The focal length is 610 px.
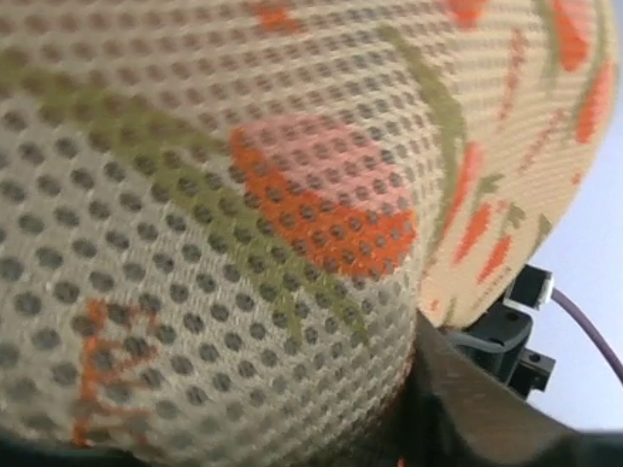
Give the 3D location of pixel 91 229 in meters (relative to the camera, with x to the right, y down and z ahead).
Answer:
(-0.021, 0.000, 0.061)

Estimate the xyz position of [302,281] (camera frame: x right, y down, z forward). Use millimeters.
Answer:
(-1, 6, 72)

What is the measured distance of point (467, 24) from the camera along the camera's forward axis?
99mm

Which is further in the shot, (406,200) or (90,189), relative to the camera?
(406,200)

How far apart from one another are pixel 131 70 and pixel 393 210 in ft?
0.119

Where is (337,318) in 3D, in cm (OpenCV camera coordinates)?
(0.3, 1.0, 7.6)

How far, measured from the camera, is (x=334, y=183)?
0.076 m

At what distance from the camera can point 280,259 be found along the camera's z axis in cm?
7.1

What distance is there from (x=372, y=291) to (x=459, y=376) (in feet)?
0.086

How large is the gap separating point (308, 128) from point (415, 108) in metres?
0.020

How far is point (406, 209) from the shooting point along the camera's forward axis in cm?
8.3

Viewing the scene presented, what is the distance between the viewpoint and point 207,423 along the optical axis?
6.6cm

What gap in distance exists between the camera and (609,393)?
2.012 feet

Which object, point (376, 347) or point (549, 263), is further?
point (549, 263)

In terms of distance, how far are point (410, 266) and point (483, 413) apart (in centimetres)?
2.3

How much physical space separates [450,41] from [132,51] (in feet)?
0.170

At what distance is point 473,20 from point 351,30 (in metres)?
0.030

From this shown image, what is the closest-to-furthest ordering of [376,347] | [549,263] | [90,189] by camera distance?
1. [90,189]
2. [376,347]
3. [549,263]

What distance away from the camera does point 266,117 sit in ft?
0.237

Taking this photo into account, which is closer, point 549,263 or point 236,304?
point 236,304

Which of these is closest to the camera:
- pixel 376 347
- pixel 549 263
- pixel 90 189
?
pixel 90 189

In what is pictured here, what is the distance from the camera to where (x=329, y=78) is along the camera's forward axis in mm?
78

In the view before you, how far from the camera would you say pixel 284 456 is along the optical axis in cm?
7.4
